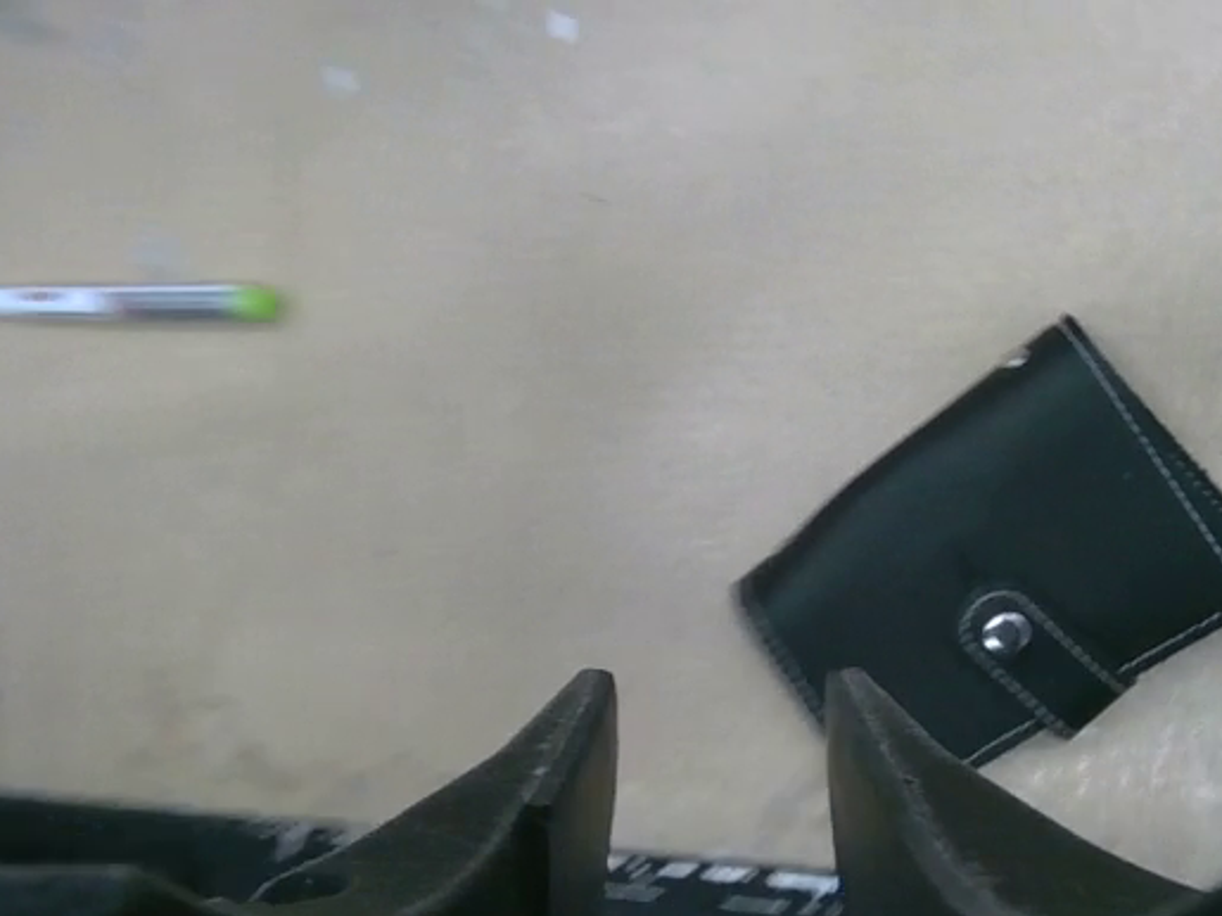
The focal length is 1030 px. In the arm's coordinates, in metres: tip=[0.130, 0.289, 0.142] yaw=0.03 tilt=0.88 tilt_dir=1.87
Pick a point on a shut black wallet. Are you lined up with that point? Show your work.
Shut black wallet: pixel (997, 580)
Going straight down, the gripper lands at: (862, 624)
Gap right in the image ≈ 0.032 m
Gap up in the image ≈ 0.011 m
Image right, in the arm's axes = (cos(yaw), sin(yaw)) = (cos(0.03), sin(0.03)) = (1.000, 0.030)
Image up, in the arm's axes = (-sin(yaw), cos(yaw)) = (-0.030, 1.000)
Move = gap right × image right + gap up × image up = 0.032 × (1.000, 0.030) + 0.011 × (-0.030, 1.000) = (0.032, 0.012) m
Goal = tip + move = (0.130, 0.289) + (0.032, 0.012) = (0.162, 0.301) m
Distance to move = √(0.032² + 0.012²) = 0.034 m
Lined up (within 0.02 m)? 0.034 ≥ 0.02, so no
